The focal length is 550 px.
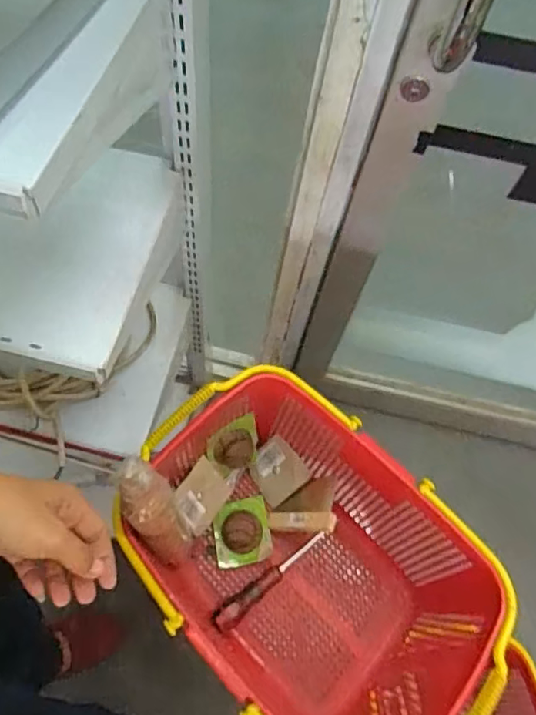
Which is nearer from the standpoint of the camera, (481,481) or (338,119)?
(338,119)

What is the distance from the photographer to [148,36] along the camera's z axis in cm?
43.8

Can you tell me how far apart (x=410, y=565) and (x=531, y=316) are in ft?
1.61

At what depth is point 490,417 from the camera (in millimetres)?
1391

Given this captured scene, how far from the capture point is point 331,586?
83.3 centimetres

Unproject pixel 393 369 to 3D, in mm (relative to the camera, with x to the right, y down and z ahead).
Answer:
(287, 21, 1295)

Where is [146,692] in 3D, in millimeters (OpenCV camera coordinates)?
(-228, 608, 1083)

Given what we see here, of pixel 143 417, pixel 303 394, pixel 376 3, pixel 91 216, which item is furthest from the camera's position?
pixel 143 417

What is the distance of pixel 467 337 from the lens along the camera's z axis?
1109 mm

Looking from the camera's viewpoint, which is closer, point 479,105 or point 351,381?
point 479,105

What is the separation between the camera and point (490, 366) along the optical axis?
3.935 feet

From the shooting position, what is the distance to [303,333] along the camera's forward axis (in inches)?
47.26

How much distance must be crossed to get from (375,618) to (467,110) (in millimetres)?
680

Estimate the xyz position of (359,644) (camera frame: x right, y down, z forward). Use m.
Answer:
(0.120, 0.382, 0.808)

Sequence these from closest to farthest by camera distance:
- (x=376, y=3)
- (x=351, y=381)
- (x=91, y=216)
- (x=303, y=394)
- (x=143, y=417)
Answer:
(x=376, y=3)
(x=91, y=216)
(x=303, y=394)
(x=143, y=417)
(x=351, y=381)

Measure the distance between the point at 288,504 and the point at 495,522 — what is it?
2.743 ft

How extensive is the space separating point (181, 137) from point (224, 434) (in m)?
0.40

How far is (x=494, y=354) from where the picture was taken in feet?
3.79

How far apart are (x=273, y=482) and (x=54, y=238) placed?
486mm

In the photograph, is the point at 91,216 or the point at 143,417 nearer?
the point at 91,216

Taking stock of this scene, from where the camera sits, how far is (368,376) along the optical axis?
1.34 metres

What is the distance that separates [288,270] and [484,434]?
0.78 meters

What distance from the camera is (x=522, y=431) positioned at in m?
1.41
